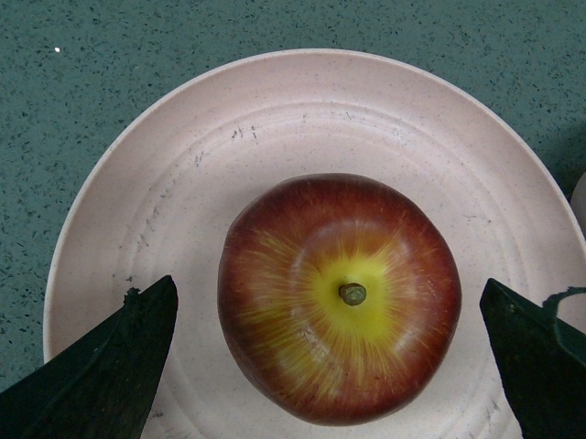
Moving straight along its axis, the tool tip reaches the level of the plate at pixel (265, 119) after 0.105m.
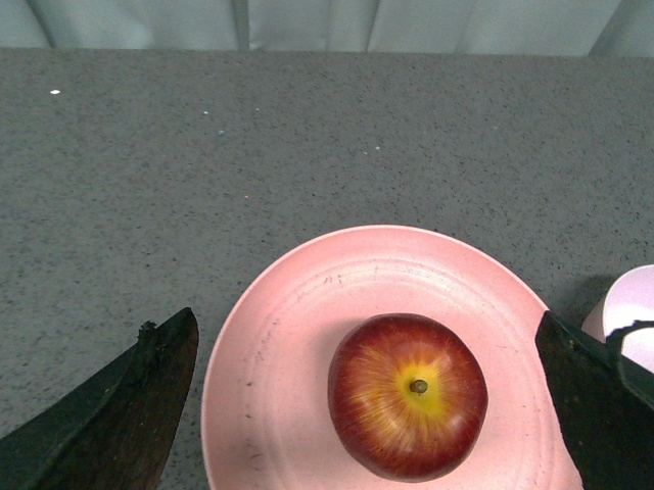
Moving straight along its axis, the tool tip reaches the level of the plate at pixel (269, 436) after 0.070m.
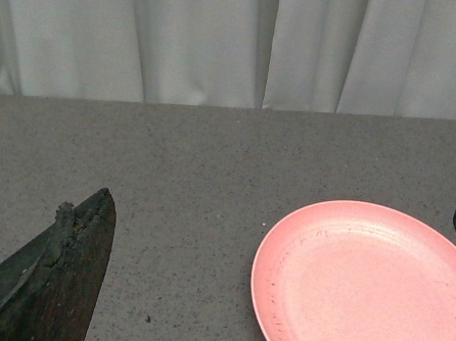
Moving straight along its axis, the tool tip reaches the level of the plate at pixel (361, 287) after 0.192m.
